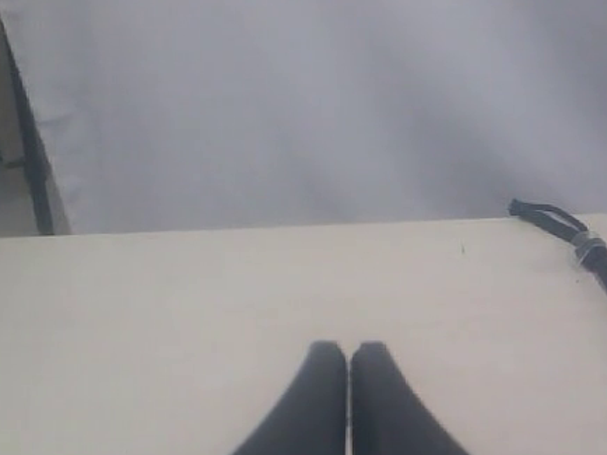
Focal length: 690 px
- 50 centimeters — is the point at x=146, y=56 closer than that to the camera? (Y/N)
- N.
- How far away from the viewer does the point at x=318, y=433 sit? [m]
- Approximately 0.084 meters.
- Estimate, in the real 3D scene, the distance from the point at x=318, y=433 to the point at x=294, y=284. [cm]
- Approximately 48.2 centimeters.
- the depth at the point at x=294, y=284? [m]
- Approximately 0.566 meters.
